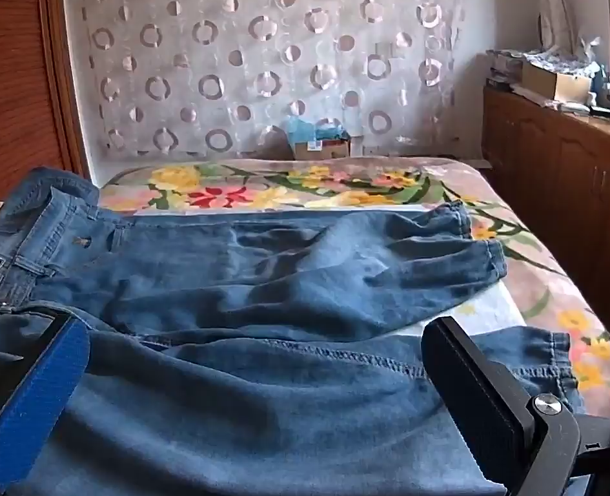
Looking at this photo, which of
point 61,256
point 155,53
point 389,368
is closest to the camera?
point 389,368

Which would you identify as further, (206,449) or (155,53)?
(155,53)

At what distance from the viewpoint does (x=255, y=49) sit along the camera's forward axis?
1.892 m

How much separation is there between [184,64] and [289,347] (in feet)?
6.802

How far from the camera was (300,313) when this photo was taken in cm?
27.8

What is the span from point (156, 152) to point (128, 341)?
2.143m

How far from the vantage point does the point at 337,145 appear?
1949 mm

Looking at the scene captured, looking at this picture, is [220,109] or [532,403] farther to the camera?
[220,109]

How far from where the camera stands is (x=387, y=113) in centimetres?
197.6

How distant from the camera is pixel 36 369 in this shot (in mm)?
75

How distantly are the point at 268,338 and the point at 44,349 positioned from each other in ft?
0.618

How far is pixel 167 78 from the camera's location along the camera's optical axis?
1967 millimetres

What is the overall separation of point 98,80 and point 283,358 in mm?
2336

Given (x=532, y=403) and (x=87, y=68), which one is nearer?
(x=532, y=403)

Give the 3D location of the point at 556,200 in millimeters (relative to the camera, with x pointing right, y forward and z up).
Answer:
(982, 1337, 155)

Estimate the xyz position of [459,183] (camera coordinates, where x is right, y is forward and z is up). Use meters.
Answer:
(0.515, 1.255, 0.200)

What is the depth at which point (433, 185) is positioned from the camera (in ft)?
4.093

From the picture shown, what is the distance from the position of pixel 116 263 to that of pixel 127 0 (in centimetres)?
209.7

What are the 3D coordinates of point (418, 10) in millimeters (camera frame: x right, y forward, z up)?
(609, 1718, 1159)

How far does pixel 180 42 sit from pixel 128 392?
211.0 cm

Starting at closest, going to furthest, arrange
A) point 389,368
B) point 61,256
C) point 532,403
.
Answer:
1. point 532,403
2. point 389,368
3. point 61,256

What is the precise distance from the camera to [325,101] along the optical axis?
78.76 inches

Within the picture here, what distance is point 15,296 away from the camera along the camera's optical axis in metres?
0.309
